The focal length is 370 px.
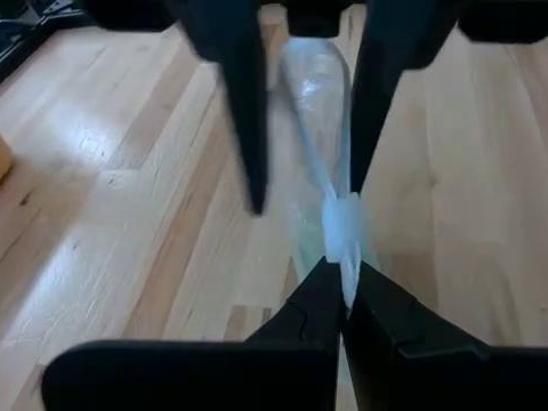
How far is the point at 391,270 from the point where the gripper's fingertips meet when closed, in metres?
0.153

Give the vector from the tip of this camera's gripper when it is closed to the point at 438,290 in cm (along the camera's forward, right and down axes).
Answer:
(12.1, 8.8, 3.5)

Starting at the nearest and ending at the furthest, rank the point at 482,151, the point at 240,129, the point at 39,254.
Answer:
the point at 240,129 < the point at 482,151 < the point at 39,254

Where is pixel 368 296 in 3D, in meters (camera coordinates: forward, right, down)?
(0.075, 0.020, 0.019)

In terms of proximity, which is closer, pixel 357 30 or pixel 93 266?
pixel 93 266

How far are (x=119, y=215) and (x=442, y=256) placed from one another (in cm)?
27.1

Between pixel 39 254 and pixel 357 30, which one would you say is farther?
pixel 357 30

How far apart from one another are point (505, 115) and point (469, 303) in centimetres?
18.3

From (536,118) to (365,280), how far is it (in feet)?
1.012

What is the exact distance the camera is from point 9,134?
1.543 ft

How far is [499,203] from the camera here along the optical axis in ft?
0.843

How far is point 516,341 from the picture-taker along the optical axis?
0.201 meters

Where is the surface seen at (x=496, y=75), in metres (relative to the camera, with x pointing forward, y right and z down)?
(0.342, 0.216, -0.126)

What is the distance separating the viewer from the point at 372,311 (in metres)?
0.069

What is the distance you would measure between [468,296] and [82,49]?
62.4 cm

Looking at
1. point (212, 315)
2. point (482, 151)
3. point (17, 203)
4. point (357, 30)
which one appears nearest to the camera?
point (212, 315)

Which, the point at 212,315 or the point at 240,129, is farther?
the point at 212,315

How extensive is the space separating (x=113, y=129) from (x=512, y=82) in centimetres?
41.6

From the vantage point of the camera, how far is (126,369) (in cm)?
3.5

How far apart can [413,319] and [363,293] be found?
0.56 inches

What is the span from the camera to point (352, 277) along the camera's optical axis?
3.39 inches

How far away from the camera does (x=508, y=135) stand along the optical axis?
29.4 centimetres

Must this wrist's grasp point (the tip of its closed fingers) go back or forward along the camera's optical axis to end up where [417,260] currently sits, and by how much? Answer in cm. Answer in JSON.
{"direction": "forward", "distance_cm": 13.7}

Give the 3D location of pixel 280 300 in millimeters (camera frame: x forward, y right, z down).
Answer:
(252, 5, 65)

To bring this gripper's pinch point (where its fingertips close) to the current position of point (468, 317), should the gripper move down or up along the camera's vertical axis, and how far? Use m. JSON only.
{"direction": "down", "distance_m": 0.048}

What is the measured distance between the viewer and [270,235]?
11.32 inches

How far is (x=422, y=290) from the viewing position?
23.2 centimetres
